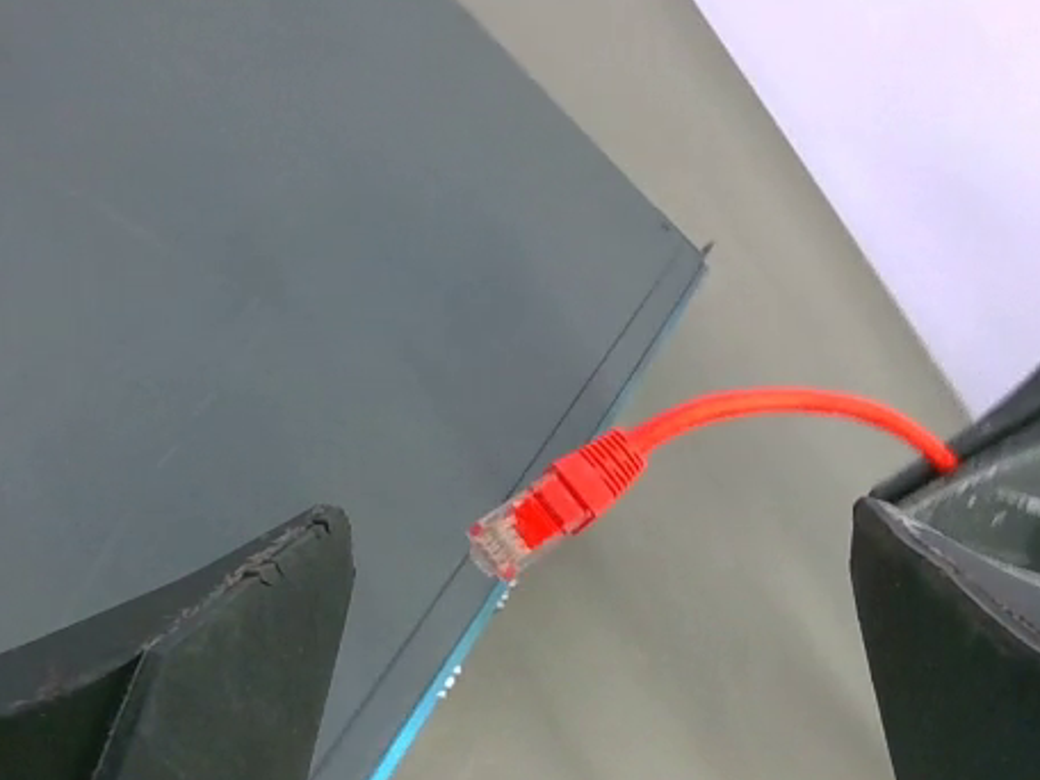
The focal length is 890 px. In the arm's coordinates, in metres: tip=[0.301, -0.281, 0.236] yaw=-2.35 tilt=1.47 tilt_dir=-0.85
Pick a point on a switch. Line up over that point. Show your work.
Switch: pixel (195, 272)
Spot straight below the gripper: (520, 572)
Error right in the picture ≈ -0.061 m
Error up in the picture ≈ 0.148 m
Picture right, in the arm's axes = (cos(yaw), sin(yaw)) = (cos(-2.35), sin(-2.35)) = (-0.703, -0.711)
Picture up, in the arm's axes = (-sin(yaw), cos(yaw)) = (0.711, -0.703)
Move = error right × picture right + error up × picture up = -0.061 × (-0.703, -0.711) + 0.148 × (0.711, -0.703) = (0.148, -0.061) m
Goal = tip + move = (0.301, -0.281) + (0.148, -0.061) = (0.449, -0.342) m
Distance to move = √(0.148² + (-0.061)²) = 0.160 m
Lined up to begin with (within 0.02 m)? 0.160 ≥ 0.02, so no
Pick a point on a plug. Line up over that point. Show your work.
Plug: pixel (516, 532)
Spot straight below the gripper: (520, 572)
Error right in the picture ≈ -0.002 m
Error up in the picture ≈ 0.006 m
Picture right, in the arm's axes = (cos(yaw), sin(yaw)) = (cos(-2.35), sin(-2.35)) = (-0.703, -0.711)
Picture up, in the arm's axes = (-sin(yaw), cos(yaw)) = (0.711, -0.703)
Move = error right × picture right + error up × picture up = -0.002 × (-0.703, -0.711) + 0.006 × (0.711, -0.703) = (0.006, -0.003) m
Goal = tip + move = (0.301, -0.281) + (0.006, -0.003) = (0.307, -0.284) m
Distance to move = √(0.006² + (-0.003)²) = 0.007 m
Lined up to begin with (within 0.02 m)? 0.007 < 0.02, so yes
